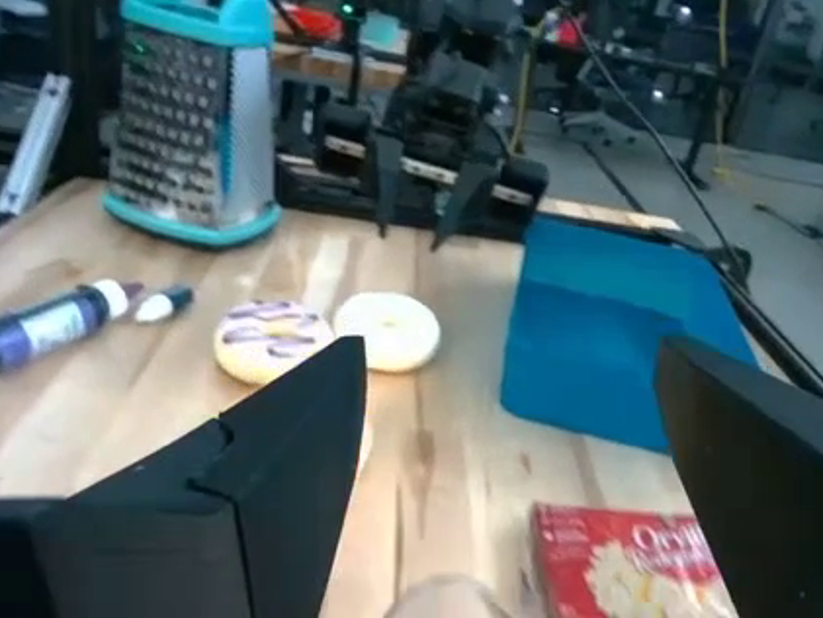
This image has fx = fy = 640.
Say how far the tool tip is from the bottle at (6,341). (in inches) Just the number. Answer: 15.8
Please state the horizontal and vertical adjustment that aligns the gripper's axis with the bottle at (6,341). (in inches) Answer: left by 11.5 and down by 4.9
